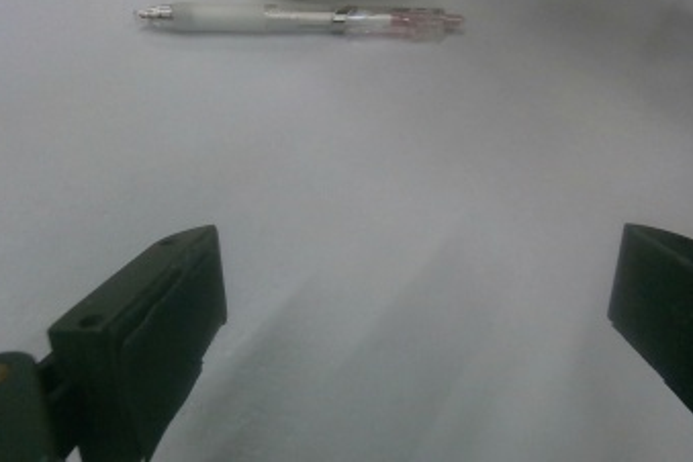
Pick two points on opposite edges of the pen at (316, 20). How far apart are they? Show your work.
True span: about 15.2 cm
Edge pixels: (135, 14), (460, 25)
Span in pixels = sqrt((460 - 135)^2 + (25 - 14)^2) = 325 px
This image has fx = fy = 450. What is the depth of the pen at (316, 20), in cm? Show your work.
Distance = focal length * true span / span in pixels = 450 * 15.2 / 325 = 21.0 cm
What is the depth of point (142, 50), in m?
0.183
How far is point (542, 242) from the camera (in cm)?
15.8
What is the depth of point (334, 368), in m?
0.122
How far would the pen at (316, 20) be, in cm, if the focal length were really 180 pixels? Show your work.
Distance = focal length * true span / span in pixels = 180 * 15.2 / 325 = 8.4 cm
